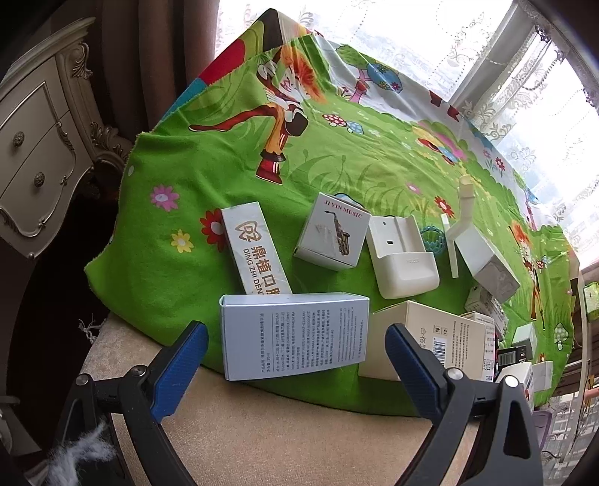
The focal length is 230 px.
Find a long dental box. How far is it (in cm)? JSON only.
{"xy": [255, 249], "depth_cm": 15.7}
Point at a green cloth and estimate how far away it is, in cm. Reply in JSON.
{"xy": [232, 150], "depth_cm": 17.6}
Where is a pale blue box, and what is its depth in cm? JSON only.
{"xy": [294, 335], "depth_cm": 11.5}
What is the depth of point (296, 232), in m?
0.187
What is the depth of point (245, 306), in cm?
10.8
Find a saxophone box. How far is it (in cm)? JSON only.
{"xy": [331, 236], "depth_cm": 14.6}
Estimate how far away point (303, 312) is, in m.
0.117
